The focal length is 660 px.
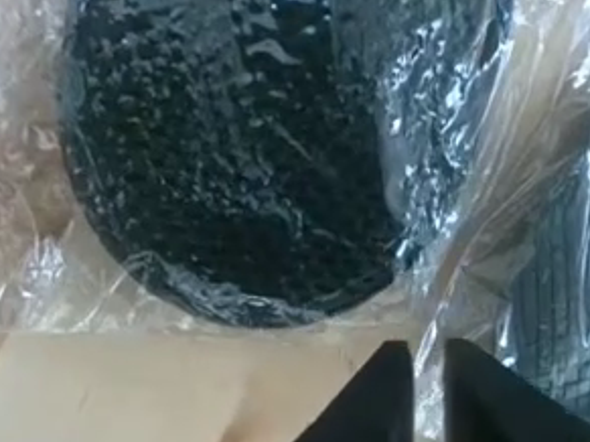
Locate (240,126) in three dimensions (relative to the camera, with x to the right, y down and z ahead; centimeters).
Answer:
(-0.9, -1.6, 11.4)

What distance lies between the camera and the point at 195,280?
0.116m

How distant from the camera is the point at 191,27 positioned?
0.110 metres

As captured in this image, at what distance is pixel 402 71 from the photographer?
0.118 meters

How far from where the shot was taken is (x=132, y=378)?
0.123 m

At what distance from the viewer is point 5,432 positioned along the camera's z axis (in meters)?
0.118

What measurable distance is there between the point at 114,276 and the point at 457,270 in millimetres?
68

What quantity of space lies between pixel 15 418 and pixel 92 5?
70 millimetres

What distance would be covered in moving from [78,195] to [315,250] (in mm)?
41

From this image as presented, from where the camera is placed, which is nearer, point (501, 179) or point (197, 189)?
point (197, 189)

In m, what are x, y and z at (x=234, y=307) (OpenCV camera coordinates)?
(-0.011, 0.016, 0.120)

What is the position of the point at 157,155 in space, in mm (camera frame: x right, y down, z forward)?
(-22, -11, 111)

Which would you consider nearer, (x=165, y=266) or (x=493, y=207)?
(x=165, y=266)

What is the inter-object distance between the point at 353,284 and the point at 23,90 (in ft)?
0.209

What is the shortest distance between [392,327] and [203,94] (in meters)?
0.061

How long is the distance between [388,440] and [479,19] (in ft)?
0.280

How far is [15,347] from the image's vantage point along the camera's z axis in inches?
4.53

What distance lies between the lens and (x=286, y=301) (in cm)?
12.1

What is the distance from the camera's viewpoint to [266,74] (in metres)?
0.113

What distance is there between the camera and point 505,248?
13.7 centimetres
